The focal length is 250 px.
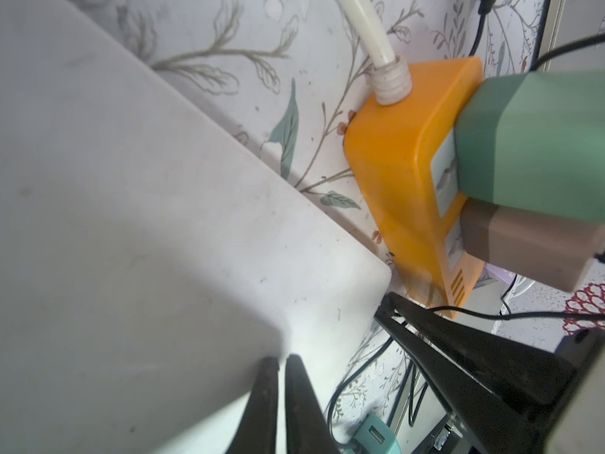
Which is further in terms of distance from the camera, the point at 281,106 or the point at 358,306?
the point at 358,306

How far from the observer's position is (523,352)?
0.453 ft

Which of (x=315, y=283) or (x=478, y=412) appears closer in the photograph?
(x=315, y=283)

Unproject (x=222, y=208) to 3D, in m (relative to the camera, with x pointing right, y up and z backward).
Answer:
(-0.022, 0.005, -0.068)

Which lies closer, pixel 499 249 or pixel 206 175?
pixel 206 175

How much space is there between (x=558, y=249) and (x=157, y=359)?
14.9 cm

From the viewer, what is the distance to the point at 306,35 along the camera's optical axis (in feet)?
0.26

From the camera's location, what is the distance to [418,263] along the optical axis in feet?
0.47

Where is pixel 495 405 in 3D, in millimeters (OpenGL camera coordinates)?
(88, -76, -122)

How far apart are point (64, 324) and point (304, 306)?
0.235 feet

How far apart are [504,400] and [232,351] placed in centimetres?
13.8

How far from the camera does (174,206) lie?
0.06 m

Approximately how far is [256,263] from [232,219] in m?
0.02

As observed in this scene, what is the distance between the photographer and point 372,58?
0.304 ft

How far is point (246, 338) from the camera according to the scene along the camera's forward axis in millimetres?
86

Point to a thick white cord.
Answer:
[370, 35]

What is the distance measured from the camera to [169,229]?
0.06 meters

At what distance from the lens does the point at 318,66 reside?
0.280ft
